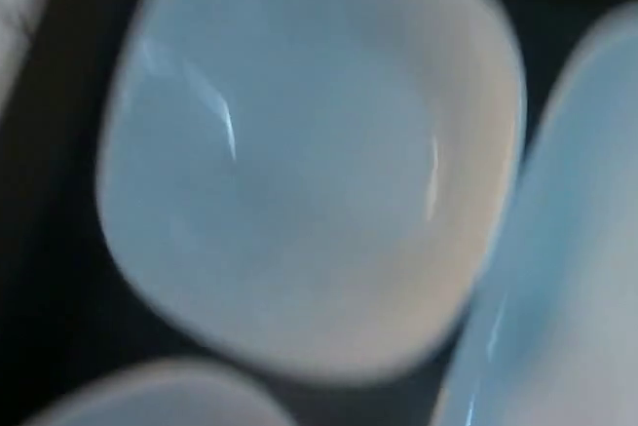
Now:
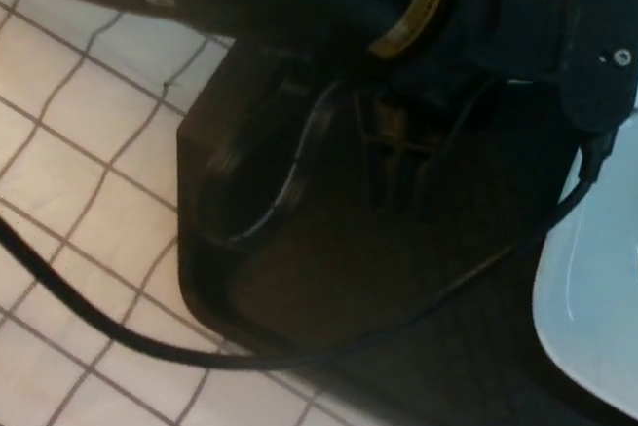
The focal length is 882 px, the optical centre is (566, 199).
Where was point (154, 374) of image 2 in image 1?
out of view
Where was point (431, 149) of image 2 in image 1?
moved
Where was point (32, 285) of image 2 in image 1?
out of view
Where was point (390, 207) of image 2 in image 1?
out of view
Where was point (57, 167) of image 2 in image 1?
out of view
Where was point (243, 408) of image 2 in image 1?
out of view
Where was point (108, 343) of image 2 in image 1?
out of view
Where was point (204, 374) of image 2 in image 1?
out of view
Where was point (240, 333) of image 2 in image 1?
out of view
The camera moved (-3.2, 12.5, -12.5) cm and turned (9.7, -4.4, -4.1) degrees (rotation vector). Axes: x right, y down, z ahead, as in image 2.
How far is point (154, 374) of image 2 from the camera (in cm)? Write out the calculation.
Same point in image 1: out of view, so can't triangulate
Estimated depth ≈ 38.9 cm
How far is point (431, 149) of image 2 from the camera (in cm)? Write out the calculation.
Same point in image 1: it moved, so can't triangulate
Estimated depth ≈ 32.1 cm
